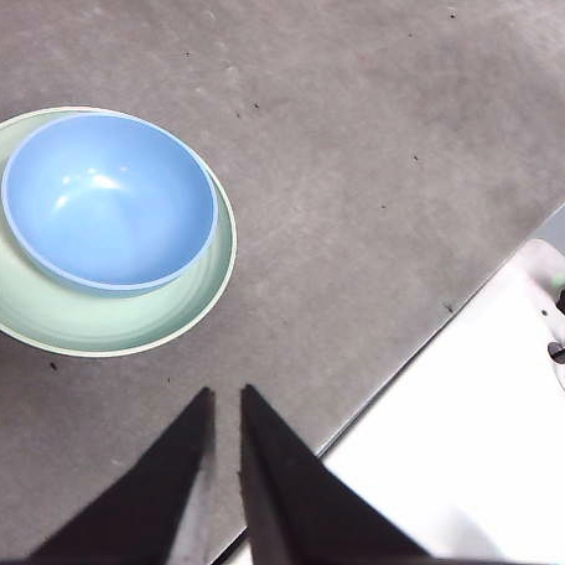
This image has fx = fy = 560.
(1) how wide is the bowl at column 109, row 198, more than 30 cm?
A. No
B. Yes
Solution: A.
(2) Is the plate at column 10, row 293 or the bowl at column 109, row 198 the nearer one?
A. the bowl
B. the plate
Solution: B.
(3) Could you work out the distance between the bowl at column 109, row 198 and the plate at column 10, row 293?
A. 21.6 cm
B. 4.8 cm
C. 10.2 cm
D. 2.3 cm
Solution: C.
